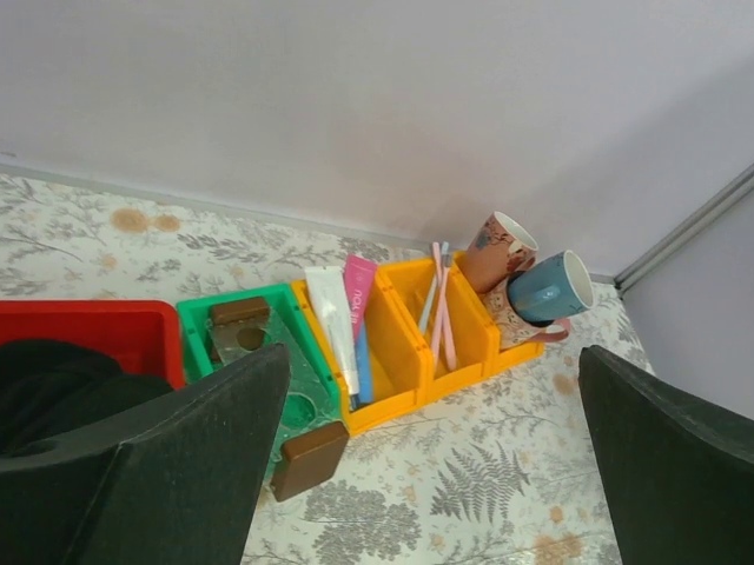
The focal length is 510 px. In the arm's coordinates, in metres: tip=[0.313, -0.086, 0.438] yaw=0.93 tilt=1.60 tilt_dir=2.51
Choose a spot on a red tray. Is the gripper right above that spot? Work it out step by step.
Red tray: pixel (58, 316)
Where the gripper would land: below the image
Offset right in the image ~ -0.194 m
Offset up in the image ~ 0.193 m
Image right, in the arm's axes = (cos(yaw), sin(yaw)) = (cos(0.93), sin(0.93)) = (0.598, 0.802)
Image up, in the arm's axes = (-sin(yaw), cos(yaw)) = (-0.802, 0.598)
Move = offset right * image right + offset up * image up = -0.194 * (0.598, 0.802) + 0.193 * (-0.802, 0.598) = (-0.271, -0.040) m
Goal = tip + move = (0.313, -0.086) + (-0.271, -0.040) = (0.042, -0.126) m
Length of the move = sqrt((-0.271)**2 + (-0.040)**2) = 0.274 m
Lined up (within 0.02 m)? 0.274 >= 0.02, so no
